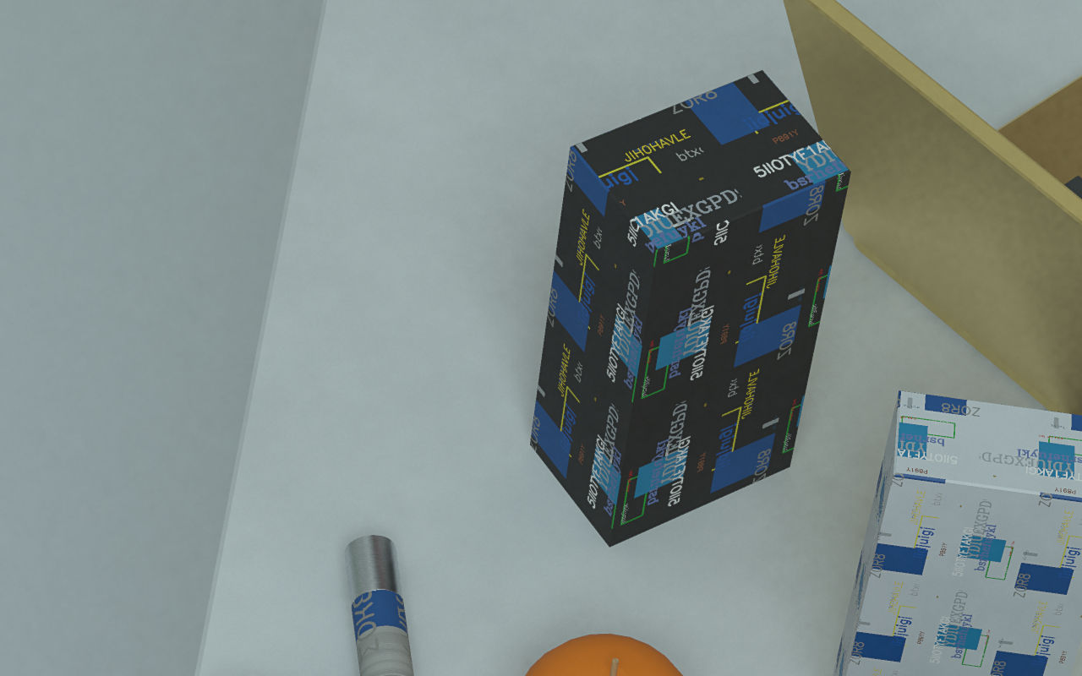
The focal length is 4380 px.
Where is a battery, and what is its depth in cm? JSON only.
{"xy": [378, 607], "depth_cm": 173.5}
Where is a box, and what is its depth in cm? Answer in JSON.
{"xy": [685, 304], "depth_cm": 169.2}
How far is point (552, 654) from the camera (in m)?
1.682
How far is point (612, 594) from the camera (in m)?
1.776
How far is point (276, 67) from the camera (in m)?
2.804
